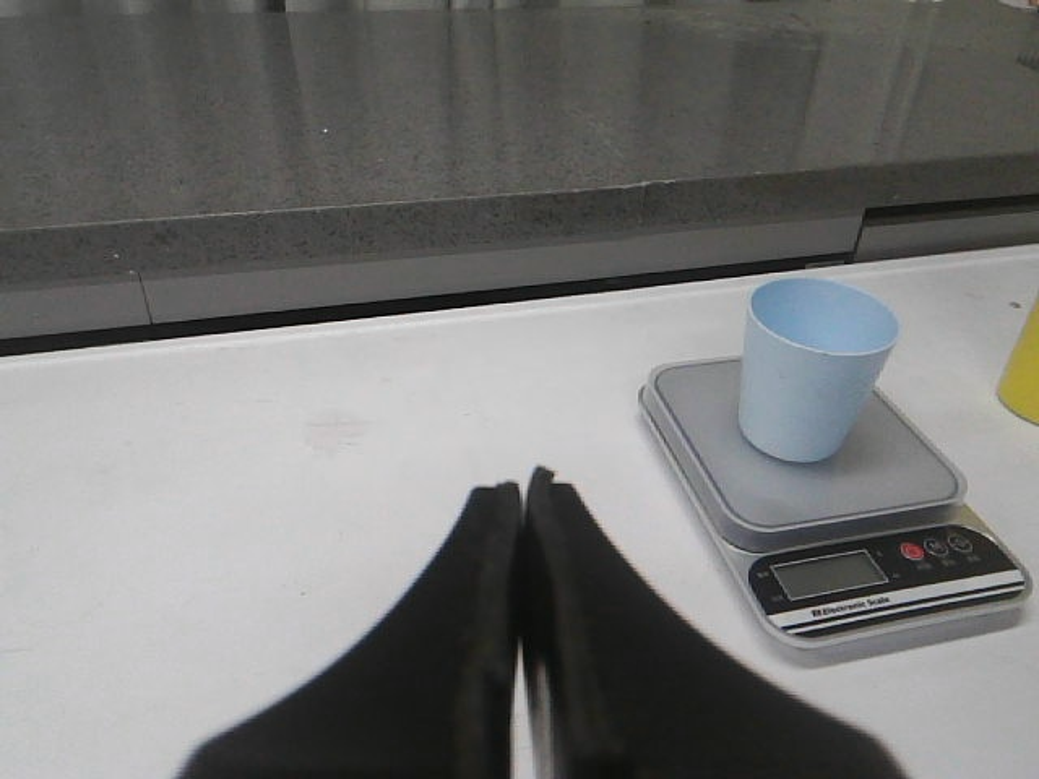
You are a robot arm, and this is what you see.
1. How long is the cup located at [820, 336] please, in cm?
At full length, the cup located at [820, 336] measures close to 10.1 centimeters.
